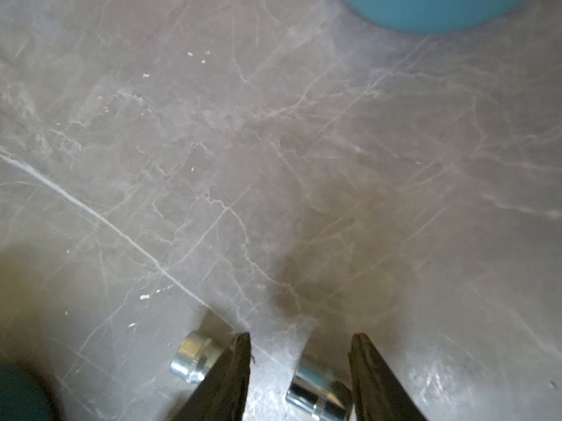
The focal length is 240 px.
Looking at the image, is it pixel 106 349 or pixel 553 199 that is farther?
pixel 106 349

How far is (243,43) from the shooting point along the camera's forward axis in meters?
0.122

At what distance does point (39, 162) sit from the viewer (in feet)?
0.517

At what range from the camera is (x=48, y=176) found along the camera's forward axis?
6.12 inches

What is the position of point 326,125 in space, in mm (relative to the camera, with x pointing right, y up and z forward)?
(22, 37, 110)

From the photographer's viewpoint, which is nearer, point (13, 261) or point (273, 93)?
point (273, 93)

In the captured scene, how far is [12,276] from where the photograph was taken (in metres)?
0.162

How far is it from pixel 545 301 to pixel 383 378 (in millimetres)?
75

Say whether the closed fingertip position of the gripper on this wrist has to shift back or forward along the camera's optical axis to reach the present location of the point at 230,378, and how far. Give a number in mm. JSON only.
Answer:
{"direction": "back", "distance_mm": 20}

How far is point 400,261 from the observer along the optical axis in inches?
3.94

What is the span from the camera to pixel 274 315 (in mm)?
115

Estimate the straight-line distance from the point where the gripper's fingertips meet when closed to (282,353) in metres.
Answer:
0.023

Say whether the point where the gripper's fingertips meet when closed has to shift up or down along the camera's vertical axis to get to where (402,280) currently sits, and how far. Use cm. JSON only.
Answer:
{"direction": "up", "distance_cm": 2.3}

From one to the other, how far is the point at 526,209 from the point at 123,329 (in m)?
0.202

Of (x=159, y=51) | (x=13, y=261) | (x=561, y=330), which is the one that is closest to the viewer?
(x=561, y=330)

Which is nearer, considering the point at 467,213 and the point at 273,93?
the point at 467,213

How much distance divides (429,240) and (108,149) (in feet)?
0.575

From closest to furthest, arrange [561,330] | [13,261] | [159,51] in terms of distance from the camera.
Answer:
[561,330] → [159,51] → [13,261]

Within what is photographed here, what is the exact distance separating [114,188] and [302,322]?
0.415 feet

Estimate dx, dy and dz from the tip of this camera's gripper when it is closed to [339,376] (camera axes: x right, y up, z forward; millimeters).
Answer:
(21, -19, 11)

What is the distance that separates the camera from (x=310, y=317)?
0.110 meters

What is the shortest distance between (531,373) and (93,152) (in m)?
0.235

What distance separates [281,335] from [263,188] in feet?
0.219

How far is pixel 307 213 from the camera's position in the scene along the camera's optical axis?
0.366 ft

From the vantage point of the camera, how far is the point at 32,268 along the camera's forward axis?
0.516 feet

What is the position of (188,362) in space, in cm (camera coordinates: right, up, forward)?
(-4.1, -6.3, 10.8)

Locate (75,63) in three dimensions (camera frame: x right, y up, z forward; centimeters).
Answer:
(-12.5, 8.4, 15.2)
